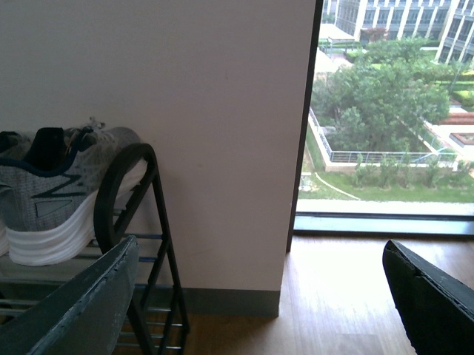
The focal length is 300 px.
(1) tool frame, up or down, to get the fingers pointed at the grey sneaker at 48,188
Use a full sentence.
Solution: In the gripper's own frame, the vertical direction toward the grey sneaker at 48,188 is down.
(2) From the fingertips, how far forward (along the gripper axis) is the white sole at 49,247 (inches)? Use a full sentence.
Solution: Counting only the direction the gripper points, the white sole at 49,247 is ahead of the jaw tips by 5.9 inches.
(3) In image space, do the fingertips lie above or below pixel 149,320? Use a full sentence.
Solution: In the frame, the fingertips are above pixel 149,320.
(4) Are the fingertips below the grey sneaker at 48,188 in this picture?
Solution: Yes.
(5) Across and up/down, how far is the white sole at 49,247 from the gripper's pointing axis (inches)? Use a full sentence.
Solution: The sideways and vertical offset from the gripper's axis to the white sole at 49,247 is 7.9 inches to the left and 5.5 inches down.
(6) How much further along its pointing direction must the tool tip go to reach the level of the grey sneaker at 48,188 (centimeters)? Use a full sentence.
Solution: Along the tool axis, the grey sneaker at 48,188 sits beyond the tool tip by 17.6 centimeters.
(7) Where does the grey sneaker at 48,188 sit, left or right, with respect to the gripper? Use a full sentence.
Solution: Compared with the jaws, the grey sneaker at 48,188 is off to the left.
